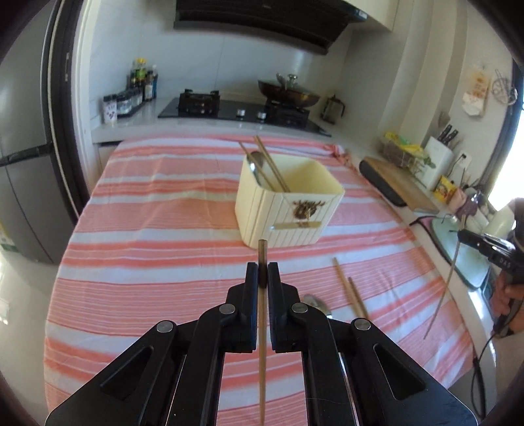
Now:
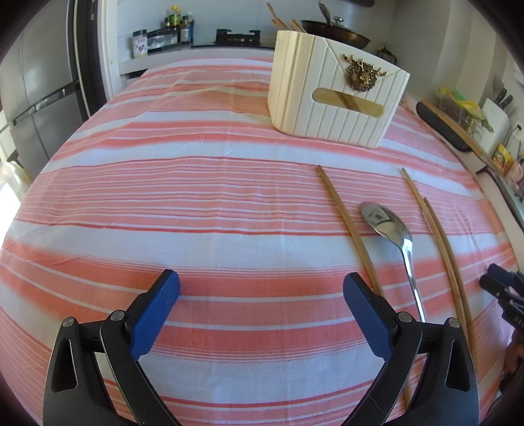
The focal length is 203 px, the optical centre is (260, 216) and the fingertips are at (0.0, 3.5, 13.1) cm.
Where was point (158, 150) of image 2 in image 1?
[171, 275]
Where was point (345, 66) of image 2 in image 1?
[294, 207]
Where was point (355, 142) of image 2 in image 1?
[300, 243]
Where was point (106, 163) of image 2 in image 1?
[131, 283]
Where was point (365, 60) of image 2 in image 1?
[309, 200]
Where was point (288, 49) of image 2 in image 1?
[254, 198]
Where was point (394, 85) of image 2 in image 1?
[330, 207]
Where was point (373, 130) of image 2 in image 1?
[313, 234]
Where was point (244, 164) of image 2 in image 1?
[231, 283]
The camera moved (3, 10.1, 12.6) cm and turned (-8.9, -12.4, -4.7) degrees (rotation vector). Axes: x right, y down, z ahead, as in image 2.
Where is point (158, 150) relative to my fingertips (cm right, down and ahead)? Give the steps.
In image 1: (171, 275)
Lens distortion: too large to triangulate
Depth ~ 18.1 cm
Right of the camera ~ -10.4 cm
Down from the camera ~ -6.8 cm
Offset = (right, down, depth) - fingertips = (-10.4, -6.8, 18.1) - (0.0, 3.5, 13.1) = (-10.4, -10.3, 5.0) cm
Would closing now pinch that exact spot? no
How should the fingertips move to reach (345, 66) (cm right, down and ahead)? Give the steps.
In image 1: (294, 207)
Lens distortion: too large to triangulate
Depth ~ 15.0 cm
Right of the camera ~ 8.6 cm
Down from the camera ~ -15.3 cm
Offset = (right, down, depth) - fingertips = (8.6, -15.3, 15.0) - (0.0, 3.5, 13.1) = (8.6, -18.8, 1.9) cm
Would closing now pinch that exact spot? no
